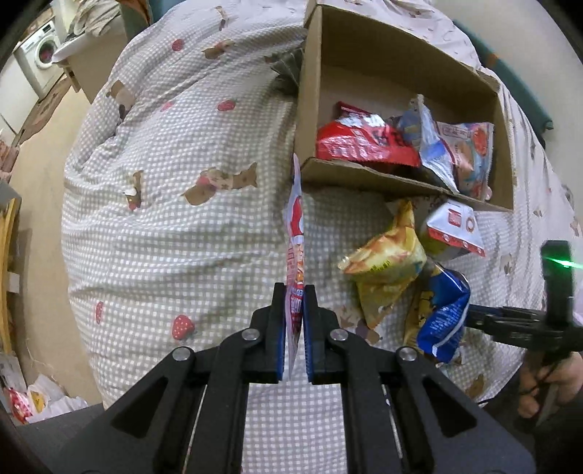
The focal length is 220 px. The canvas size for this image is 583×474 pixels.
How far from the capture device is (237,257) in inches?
7.36

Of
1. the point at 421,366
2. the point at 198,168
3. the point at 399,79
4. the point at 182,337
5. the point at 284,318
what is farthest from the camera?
the point at 399,79

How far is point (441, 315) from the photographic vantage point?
16.1 cm

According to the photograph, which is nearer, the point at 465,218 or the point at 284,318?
the point at 284,318

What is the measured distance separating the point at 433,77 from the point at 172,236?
1.218 ft

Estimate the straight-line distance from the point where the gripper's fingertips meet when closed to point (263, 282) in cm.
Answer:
5.9

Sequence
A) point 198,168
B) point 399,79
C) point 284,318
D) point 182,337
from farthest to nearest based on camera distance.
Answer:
point 399,79, point 198,168, point 182,337, point 284,318

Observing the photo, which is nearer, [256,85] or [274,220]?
[274,220]

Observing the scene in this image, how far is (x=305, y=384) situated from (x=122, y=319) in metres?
0.176

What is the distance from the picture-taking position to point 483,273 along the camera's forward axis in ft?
0.759

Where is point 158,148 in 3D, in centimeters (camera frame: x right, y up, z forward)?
(-15.5, 9.9, 21.2)

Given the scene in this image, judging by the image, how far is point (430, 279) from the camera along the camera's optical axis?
0.176 meters

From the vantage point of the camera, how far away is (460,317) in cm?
15.3

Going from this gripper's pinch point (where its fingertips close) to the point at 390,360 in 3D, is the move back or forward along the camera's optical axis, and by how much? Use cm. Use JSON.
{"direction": "back", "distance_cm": 6.4}

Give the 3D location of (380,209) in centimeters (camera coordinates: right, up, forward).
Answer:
(9.6, 2.7, 23.2)

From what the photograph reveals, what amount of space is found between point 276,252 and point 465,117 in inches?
14.64

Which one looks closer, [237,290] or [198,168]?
[237,290]

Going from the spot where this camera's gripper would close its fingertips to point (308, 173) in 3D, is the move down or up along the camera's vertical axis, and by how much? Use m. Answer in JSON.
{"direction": "up", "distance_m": 0.085}

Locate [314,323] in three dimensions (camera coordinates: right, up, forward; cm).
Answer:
(0.9, -3.6, 8.5)

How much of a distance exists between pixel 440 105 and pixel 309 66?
0.251 meters

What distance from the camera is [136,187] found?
199mm

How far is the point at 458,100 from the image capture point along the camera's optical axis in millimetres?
232

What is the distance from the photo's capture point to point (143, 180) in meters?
0.202

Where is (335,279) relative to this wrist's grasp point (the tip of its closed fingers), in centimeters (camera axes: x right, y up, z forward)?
(3.9, -0.7, 6.8)

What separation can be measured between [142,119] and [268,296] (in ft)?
0.936

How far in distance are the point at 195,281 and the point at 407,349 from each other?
0.541 feet

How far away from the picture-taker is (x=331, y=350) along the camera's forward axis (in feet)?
0.242
